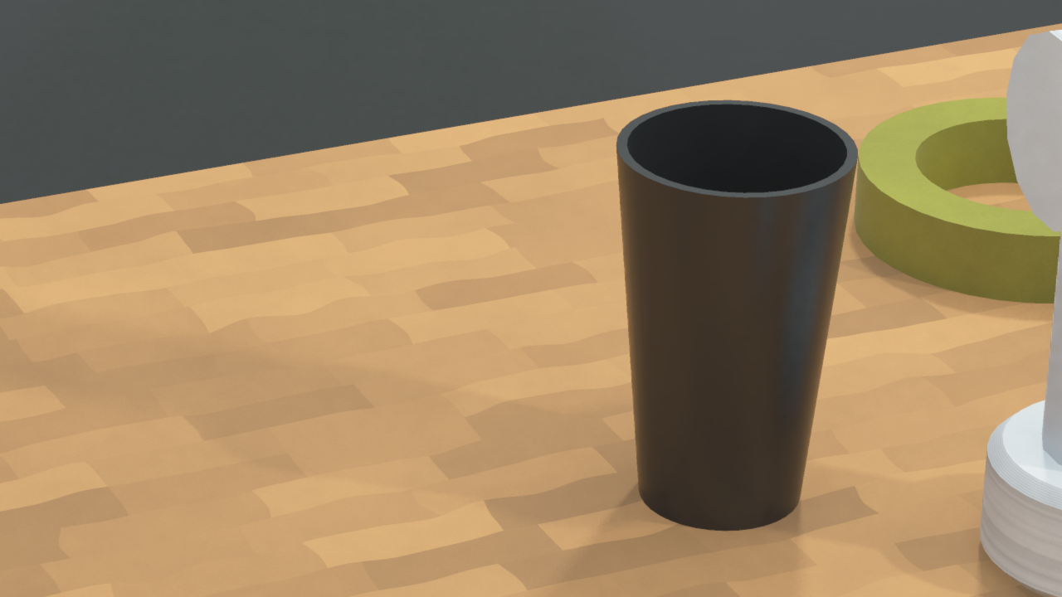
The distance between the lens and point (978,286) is 119.6cm.
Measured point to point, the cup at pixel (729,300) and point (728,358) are 1.9cm apart.
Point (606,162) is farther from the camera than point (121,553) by 25.0cm.
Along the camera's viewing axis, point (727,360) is 102.6cm out.
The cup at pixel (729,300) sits 101.6cm from the camera.
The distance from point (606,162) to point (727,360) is 27.0cm.
